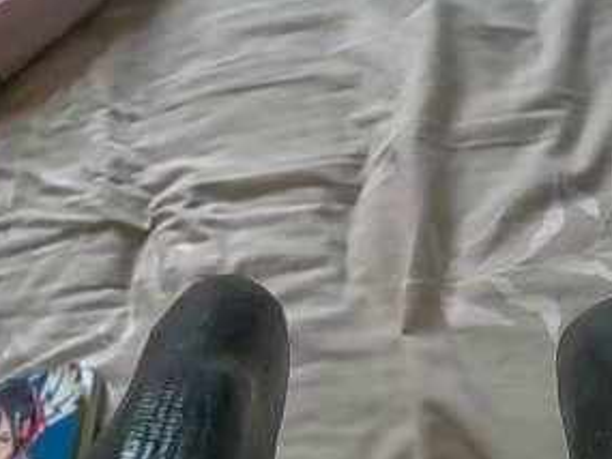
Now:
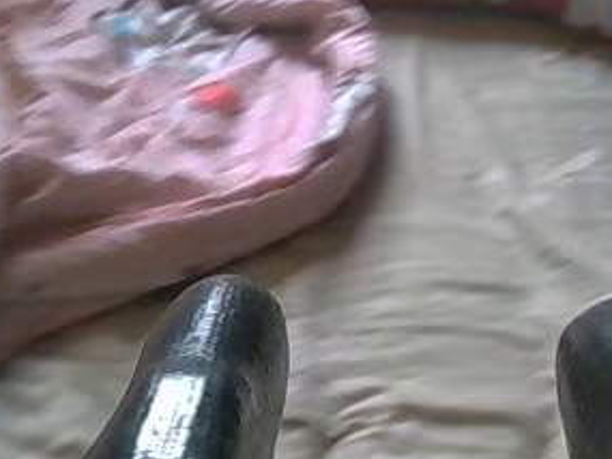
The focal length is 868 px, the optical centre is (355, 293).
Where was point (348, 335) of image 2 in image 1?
[156, 114]
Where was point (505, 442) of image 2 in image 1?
[309, 204]
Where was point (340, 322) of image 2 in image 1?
[148, 101]
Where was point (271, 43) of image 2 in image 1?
out of view
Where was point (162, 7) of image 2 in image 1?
out of view
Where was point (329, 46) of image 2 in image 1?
out of view
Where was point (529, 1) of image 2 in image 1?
out of view
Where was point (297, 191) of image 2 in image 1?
out of view
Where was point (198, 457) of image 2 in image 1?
on the gripper
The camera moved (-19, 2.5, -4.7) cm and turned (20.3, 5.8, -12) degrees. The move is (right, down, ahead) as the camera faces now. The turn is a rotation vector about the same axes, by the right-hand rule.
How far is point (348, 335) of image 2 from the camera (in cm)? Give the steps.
Same point in image 1: (156, 114)
Lens distortion: small
With the camera's turn undone = (156, 114) rotated by (-20.3, -5.8, 12) degrees = (75, 375)
Parallax in x = 75 - 348 = -273 px
Pixels from centre = 75 - 355 = -280 px
Depth = (focal length · move right - pixels from centre · move ahead) / parallax = (868 · (-19) - (-280) · (-4.7)) / (-273) = (-16492 - 1316) / (-273) = -17808 / (-273) = 65.2 cm
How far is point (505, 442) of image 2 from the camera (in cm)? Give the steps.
Same point in image 1: (309, 204)
Lens distortion: small
With the camera's turn undone = (309, 204) rotated by (-20.3, -5.8, 12) degrees = (205, 498)
Parallax in x = 205 - 505 = -300 px
Pixels from centre = 205 - 355 = -150 px
Depth = (focal length · move right - pixels from centre · move ahead) / parallax = (868 · (-19) - (-150) · (-4.7)) / (-300) = (-16492 - 705) / (-300) = -17197 / (-300) = 57.3 cm
